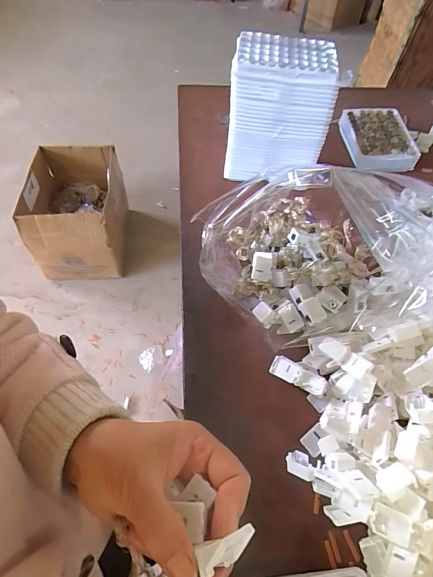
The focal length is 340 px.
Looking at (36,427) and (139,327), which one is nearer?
(36,427)

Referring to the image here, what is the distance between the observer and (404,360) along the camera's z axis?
337 mm

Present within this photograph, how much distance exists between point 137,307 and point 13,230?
61.8 cm

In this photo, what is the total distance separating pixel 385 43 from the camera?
3.997 feet

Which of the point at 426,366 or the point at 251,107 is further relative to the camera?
the point at 251,107

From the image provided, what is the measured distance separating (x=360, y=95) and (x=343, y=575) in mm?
789

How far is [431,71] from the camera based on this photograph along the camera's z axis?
114.1 cm

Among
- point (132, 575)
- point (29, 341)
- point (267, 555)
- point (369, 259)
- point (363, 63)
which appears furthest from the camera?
point (363, 63)

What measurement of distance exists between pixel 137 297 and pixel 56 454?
3.329ft

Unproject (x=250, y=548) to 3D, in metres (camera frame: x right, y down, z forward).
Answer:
(0.027, 0.208, 0.269)

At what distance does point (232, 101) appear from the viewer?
42.3cm

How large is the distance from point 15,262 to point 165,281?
23.17 inches

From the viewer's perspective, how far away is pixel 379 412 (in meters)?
0.304

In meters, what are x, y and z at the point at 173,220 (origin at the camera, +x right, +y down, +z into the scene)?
(-0.187, -0.298, 1.471)

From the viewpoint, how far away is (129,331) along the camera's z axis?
116.3 cm

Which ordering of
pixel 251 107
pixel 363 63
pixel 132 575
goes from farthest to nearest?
pixel 363 63
pixel 251 107
pixel 132 575

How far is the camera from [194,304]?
40.2 cm

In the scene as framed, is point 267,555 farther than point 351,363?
No

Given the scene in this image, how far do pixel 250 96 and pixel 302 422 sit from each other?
1.262 feet

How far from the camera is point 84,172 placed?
1276mm

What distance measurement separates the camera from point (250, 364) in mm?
361

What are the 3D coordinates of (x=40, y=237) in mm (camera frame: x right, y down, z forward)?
(-554, -160, 1064)

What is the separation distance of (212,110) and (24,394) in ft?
1.870
